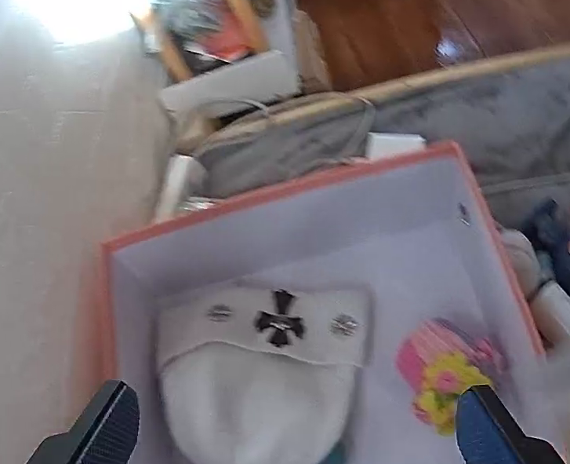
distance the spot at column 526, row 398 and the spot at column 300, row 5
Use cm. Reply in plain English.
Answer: Around 141.1 centimeters.
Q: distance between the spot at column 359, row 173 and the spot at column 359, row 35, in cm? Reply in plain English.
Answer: Best guess: 101.7 centimeters.
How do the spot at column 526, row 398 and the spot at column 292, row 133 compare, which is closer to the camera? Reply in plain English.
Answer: The closer one is the spot at column 526, row 398.
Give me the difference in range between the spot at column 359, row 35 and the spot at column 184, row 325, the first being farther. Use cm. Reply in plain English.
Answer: By about 83.9 centimeters.
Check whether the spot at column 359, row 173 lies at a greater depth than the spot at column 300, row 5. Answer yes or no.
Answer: no
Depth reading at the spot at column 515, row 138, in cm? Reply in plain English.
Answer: Maybe 51.7 centimeters.
